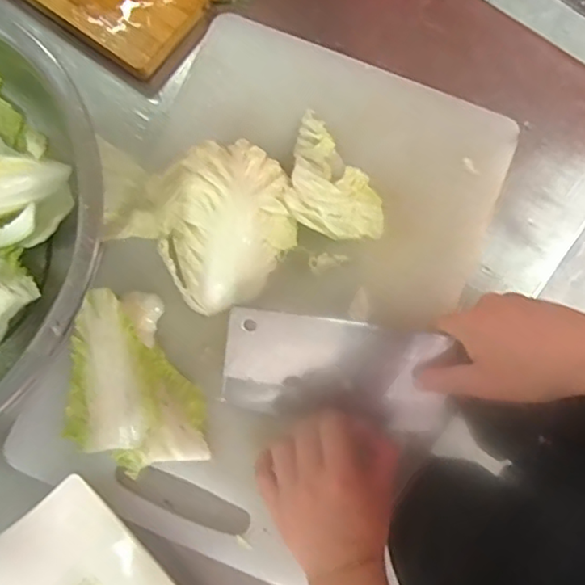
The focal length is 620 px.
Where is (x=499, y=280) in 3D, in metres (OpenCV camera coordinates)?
(0.190, -0.011, 0.568)

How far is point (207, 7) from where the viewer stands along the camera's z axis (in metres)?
0.61

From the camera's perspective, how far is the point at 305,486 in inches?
19.03

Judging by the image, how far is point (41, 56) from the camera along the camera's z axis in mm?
490

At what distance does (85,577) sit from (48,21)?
1.711ft

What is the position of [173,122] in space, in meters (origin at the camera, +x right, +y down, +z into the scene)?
(-0.115, -0.164, 0.599)

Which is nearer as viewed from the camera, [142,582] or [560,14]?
[142,582]

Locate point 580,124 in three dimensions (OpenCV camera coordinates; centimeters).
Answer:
(28.0, -16.4, 60.3)

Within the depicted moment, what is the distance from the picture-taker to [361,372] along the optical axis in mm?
519

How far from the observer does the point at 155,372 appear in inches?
20.82

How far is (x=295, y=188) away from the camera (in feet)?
1.75

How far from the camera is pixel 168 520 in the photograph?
1.747 feet

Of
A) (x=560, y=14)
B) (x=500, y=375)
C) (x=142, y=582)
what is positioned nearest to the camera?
(x=500, y=375)

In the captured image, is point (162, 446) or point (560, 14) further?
point (560, 14)

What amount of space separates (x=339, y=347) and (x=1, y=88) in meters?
0.39

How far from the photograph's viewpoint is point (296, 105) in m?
0.59

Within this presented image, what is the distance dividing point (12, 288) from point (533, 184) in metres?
0.48

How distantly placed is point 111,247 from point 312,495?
0.28 metres

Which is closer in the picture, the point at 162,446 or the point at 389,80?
the point at 162,446

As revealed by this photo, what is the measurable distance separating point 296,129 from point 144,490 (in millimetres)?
357

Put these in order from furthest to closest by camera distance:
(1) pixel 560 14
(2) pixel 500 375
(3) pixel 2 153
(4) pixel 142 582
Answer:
(1) pixel 560 14
(3) pixel 2 153
(4) pixel 142 582
(2) pixel 500 375

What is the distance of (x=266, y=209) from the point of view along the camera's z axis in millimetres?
524

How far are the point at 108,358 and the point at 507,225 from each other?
1.242 ft
